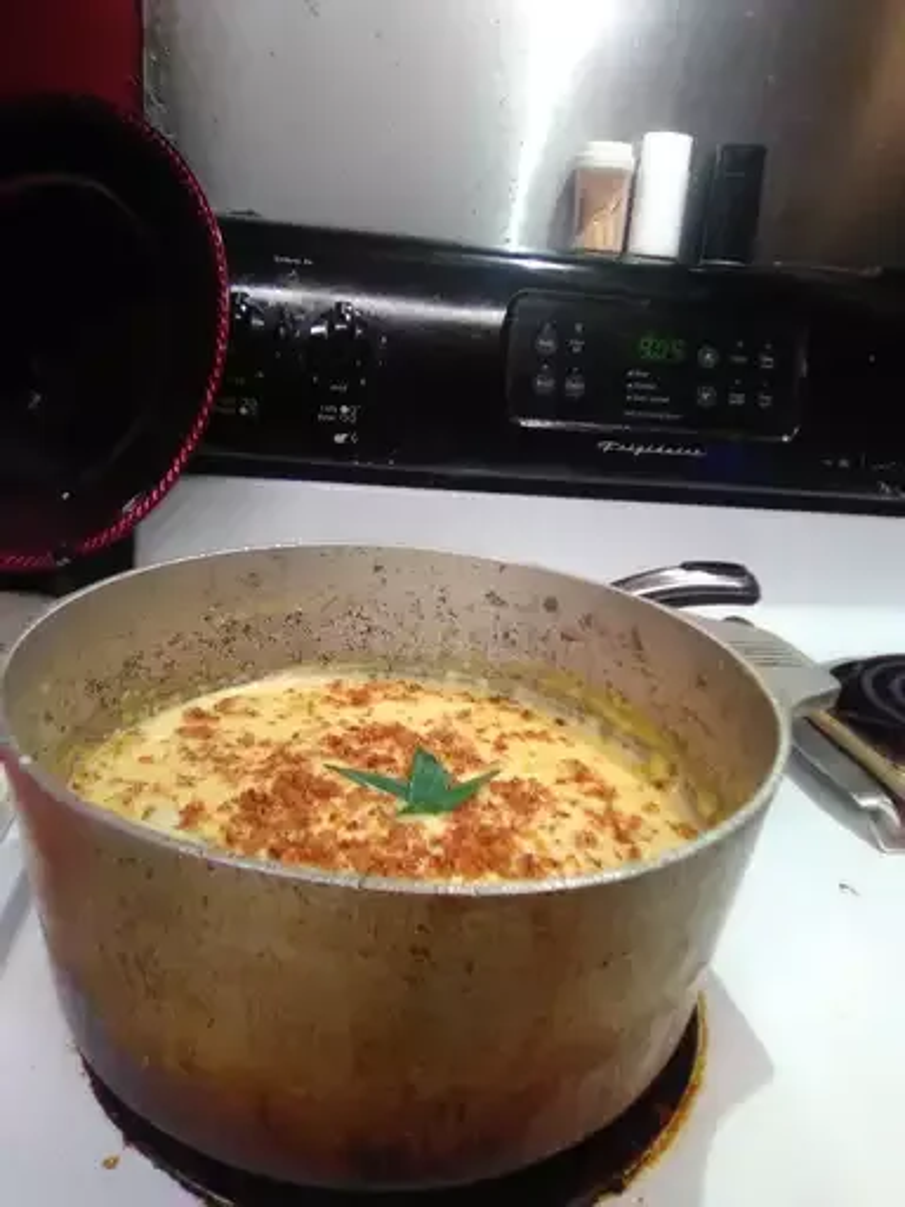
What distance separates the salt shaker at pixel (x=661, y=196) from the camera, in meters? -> The depth is 1.565 m.
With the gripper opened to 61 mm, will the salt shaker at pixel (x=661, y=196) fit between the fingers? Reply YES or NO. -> YES
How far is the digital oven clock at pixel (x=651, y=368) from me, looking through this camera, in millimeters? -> Estimated at 1460 mm.
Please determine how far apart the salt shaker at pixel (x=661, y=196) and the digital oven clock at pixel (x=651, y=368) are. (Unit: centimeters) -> The distance is about 19.3 cm.
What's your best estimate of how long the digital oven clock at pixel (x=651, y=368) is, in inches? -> It's about 9.2 in long.
